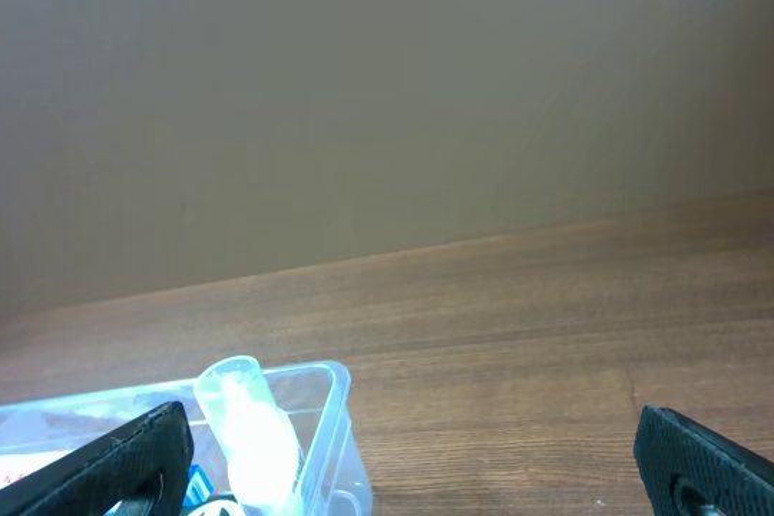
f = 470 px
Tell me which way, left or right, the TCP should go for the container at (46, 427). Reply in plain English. To grasp the container at (46, 427), the jaws have to slide left.
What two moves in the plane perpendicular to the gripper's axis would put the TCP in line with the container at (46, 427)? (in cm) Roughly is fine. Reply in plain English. To line the gripper up with the container at (46, 427) in its own frame, it should move 27 cm left and 17 cm down.
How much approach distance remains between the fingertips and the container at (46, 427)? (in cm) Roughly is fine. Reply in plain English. For the fingertips to be even with the container at (46, 427), the arm must advance 17 cm.
